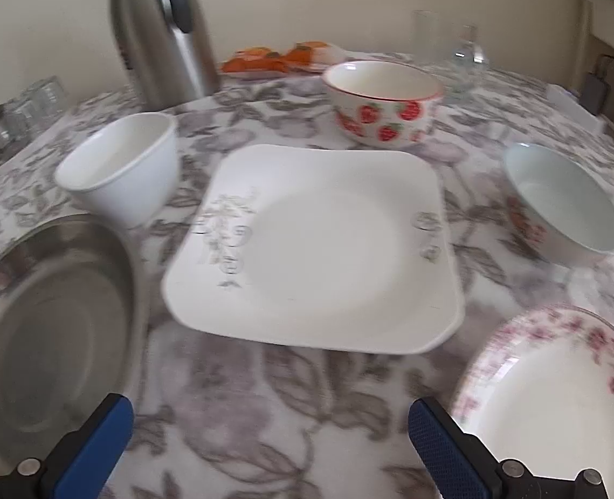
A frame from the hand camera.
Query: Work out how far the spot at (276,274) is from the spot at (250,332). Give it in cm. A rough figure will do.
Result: 5
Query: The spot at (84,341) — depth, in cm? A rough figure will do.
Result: 19
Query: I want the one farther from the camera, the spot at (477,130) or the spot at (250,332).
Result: spot at (477,130)
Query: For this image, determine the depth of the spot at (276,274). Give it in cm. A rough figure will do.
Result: 21
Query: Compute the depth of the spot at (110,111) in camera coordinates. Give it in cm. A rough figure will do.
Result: 46
